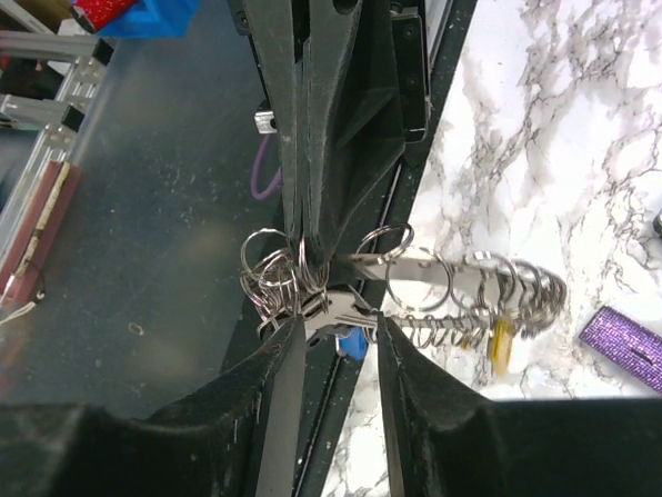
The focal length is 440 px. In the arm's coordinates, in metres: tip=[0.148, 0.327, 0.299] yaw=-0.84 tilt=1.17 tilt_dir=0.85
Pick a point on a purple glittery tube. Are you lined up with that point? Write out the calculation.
Purple glittery tube: at (660, 364)
Where the gripper would land if lowered vertically: (345, 329)
Gap right in the image: about 0.174 m
Gap up in the image: about -0.004 m
Image right, in the arm's axes = (cos(yaw), sin(yaw)) = (cos(-0.84), sin(-0.84)) = (0.667, -0.745)
Image up, in the arm's axes = (-sin(yaw), cos(yaw)) = (0.745, 0.667)
Move = gap right * image right + gap up * image up = 0.174 * (0.667, -0.745) + (-0.004) * (0.745, 0.667) = (0.113, -0.132) m
New position = tip + move = (0.148, 0.327) + (0.113, -0.132) = (0.261, 0.195) m
Length of the move = sqrt(0.113^2 + (-0.132)^2) = 0.174 m
Lined up (within 0.02 m)? 0.174 >= 0.02, so no
